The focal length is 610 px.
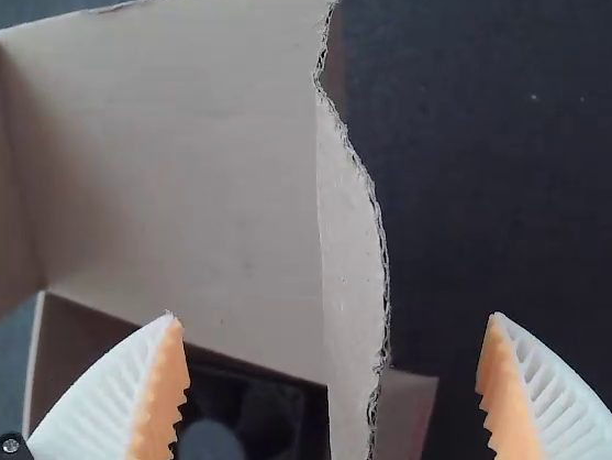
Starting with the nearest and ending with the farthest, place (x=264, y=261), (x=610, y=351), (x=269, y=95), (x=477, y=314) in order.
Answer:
(x=269, y=95)
(x=264, y=261)
(x=610, y=351)
(x=477, y=314)

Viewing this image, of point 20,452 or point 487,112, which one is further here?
point 487,112

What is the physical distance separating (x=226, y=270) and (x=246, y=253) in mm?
11

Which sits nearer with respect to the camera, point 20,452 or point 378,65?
point 20,452

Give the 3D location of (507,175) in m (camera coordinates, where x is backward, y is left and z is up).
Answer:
(-0.271, -0.094, 0.026)

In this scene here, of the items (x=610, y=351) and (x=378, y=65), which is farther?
(x=378, y=65)

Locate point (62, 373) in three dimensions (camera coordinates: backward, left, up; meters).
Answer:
(-0.279, 0.126, -0.073)

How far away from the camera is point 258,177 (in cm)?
17.6

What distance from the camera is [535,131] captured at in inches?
10.54

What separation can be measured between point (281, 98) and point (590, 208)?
0.537ft

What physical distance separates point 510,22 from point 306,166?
0.180 metres

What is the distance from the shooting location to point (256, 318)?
198 millimetres

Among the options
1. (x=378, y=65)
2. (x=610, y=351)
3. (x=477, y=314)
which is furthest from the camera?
(x=378, y=65)

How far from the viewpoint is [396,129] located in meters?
0.301

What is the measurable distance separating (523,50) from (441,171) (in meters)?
0.078

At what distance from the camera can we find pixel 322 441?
28.1 cm

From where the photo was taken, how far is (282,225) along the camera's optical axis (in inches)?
7.07

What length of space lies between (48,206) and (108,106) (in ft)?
0.210

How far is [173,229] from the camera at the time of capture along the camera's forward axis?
0.202m

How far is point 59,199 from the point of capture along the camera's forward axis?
0.225 meters

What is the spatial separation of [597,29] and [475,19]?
0.067 m

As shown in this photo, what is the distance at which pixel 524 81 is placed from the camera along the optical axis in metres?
0.274

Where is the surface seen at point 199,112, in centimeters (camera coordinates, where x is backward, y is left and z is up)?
(-17.6, 3.2, 3.5)
